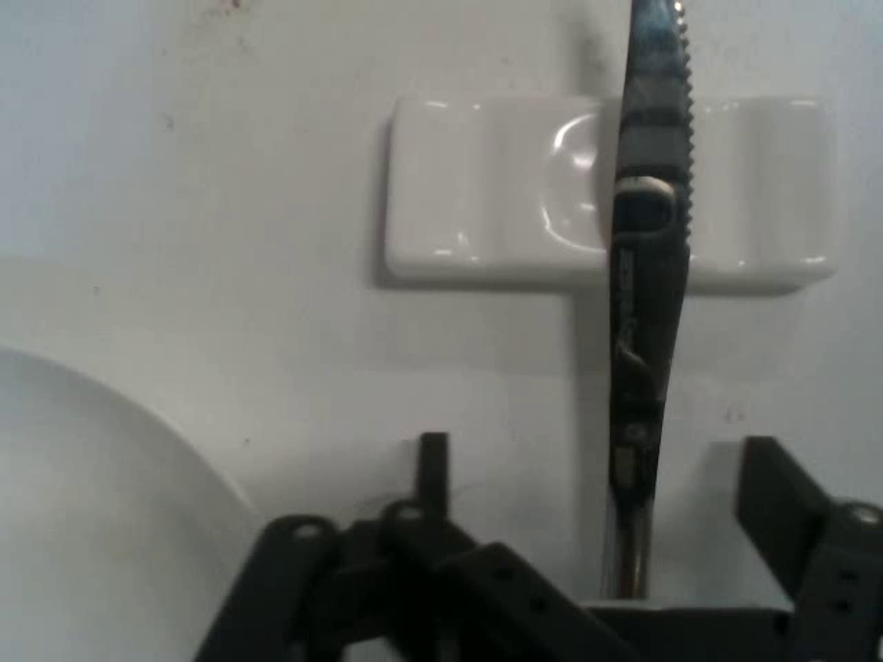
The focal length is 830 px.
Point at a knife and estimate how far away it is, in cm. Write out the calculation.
Pixel: (647, 276)
Edges: (611, 297), (684, 300)
Apparent size = √((684 − 611)² + (300 − 297)²) = 73 px
True size ≈ 1.6 cm
Distance from the camera = focal length × true size ÷ apparent size = 830 × 1.6 ÷ 73 = 18.2 cm
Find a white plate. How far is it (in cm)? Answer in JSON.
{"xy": [82, 510], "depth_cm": 19.9}
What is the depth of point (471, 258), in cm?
18.6
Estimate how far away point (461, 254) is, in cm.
18.6
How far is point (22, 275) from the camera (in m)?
0.204
